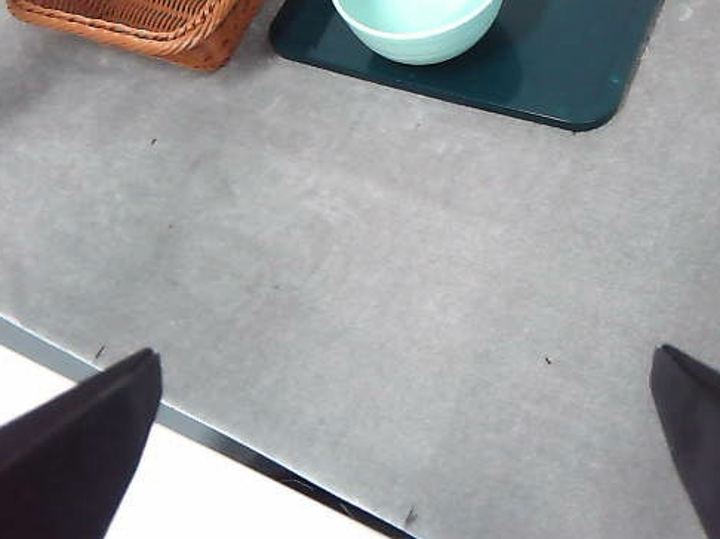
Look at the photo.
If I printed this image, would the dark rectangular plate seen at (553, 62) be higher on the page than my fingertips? yes
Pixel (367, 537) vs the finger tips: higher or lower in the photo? lower
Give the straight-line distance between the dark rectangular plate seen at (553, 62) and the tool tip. 36.4 centimeters
